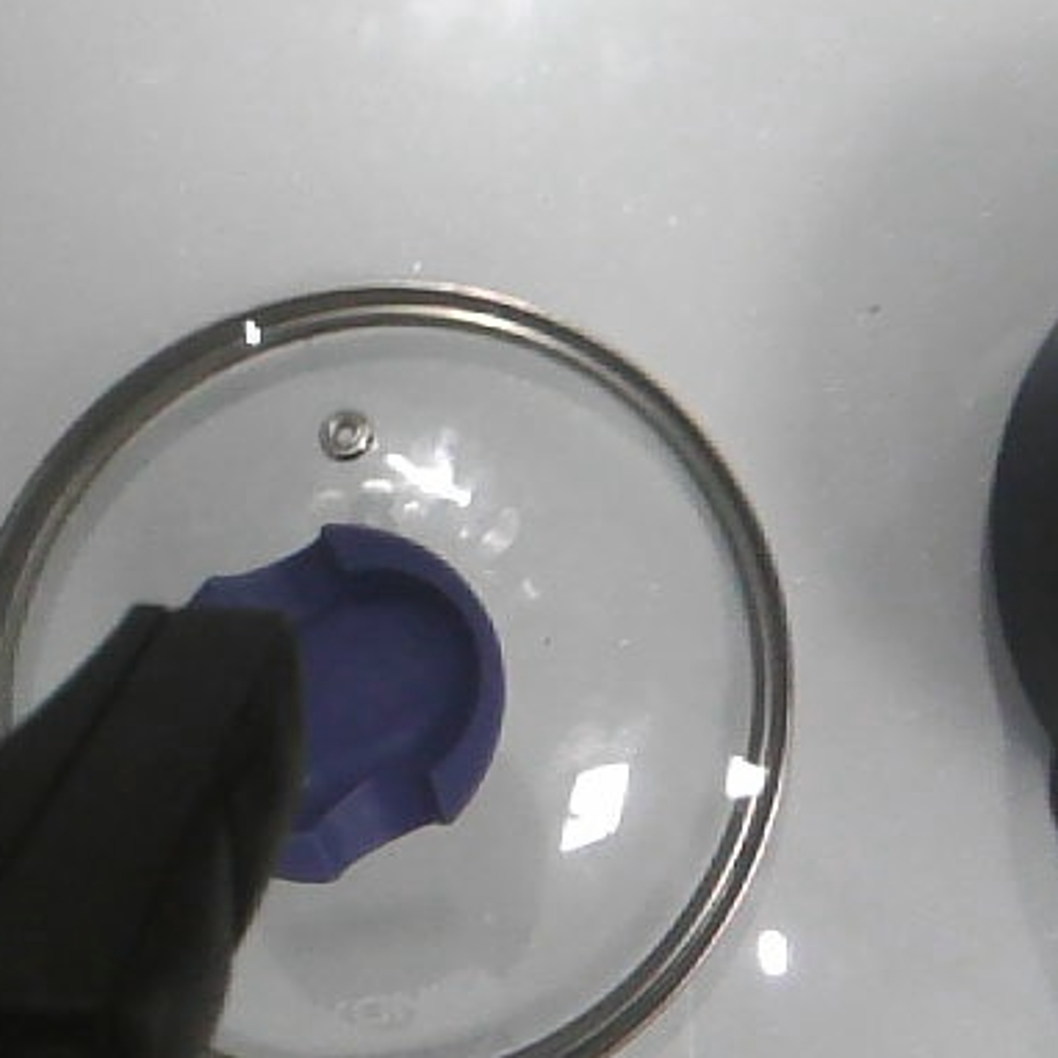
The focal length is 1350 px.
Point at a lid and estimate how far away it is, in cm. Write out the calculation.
Position in the image: (474, 959)
Edges: (161, 356), (633, 1026)
Apparent size = √((633 − 161)² + (1026 − 356)²) = 820 px
True size ≈ 17.5 cm
Distance from the camera = focal length × true size ÷ apparent size = 1350 × 17.5 ÷ 820 = 28.8 cm
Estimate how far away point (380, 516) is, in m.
0.30
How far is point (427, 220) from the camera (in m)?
0.31
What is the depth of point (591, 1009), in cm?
28.4
